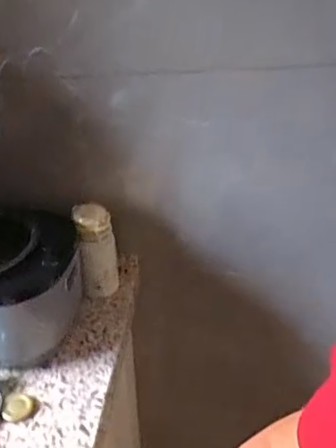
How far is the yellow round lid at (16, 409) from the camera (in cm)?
76.6
